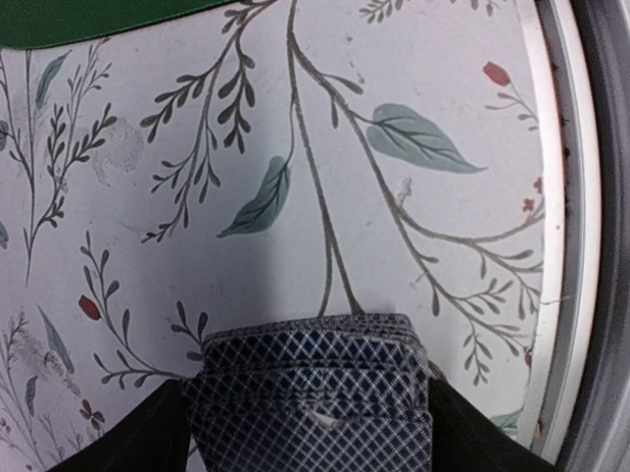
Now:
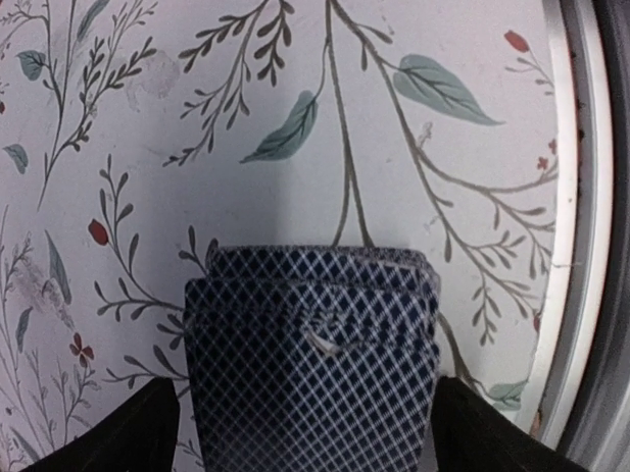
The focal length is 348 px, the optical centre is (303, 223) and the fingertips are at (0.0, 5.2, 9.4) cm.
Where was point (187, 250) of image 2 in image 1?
[178, 323]
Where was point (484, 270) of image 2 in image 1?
[473, 318]
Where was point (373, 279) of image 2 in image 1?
[361, 353]
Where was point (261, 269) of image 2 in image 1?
[254, 354]
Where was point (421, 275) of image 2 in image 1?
[406, 350]
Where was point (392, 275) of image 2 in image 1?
[379, 349]
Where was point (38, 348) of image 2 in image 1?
[49, 412]
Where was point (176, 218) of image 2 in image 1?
[163, 294]
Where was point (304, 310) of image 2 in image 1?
[297, 392]
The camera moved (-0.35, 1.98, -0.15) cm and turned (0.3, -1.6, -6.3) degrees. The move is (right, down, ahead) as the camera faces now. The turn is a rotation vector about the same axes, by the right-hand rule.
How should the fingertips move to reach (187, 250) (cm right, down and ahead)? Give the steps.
In image 1: (178, 323)
Lens distortion: too large to triangulate
Depth ≈ 10.6 cm
Right of the camera ≈ -3.7 cm
Down from the camera ≈ 0.8 cm
From the fingertips = (right, down, depth) − fingertips = (-3.7, 0.8, 10.6) − (0.0, 5.2, 9.4) = (-3.7, -4.4, 1.2) cm
Between the fingers? no
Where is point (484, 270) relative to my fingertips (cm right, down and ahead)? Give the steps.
In image 1: (473, 318)
Lens distortion: too large to triangulate
Depth ≈ 9.0 cm
Right of the camera ≈ 5.2 cm
Down from the camera ≈ 1.3 cm
From the fingertips = (right, down, depth) − fingertips = (5.2, 1.3, 9.0) − (0.0, 5.2, 9.4) = (5.2, -3.9, -0.4) cm
Between the fingers? no
